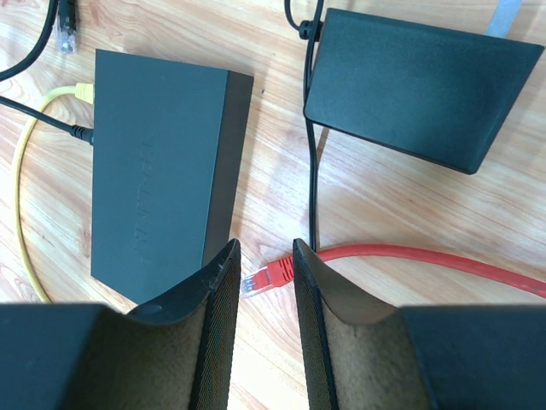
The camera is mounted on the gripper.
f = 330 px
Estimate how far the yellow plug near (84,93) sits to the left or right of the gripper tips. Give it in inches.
left by 4.9

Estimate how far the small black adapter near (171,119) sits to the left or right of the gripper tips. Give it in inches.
left by 2.0

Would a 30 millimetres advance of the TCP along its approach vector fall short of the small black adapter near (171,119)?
Yes.

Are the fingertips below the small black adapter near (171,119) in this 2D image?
Yes.

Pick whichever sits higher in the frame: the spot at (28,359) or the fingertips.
The fingertips.

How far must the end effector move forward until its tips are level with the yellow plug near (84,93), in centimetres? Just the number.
11.8

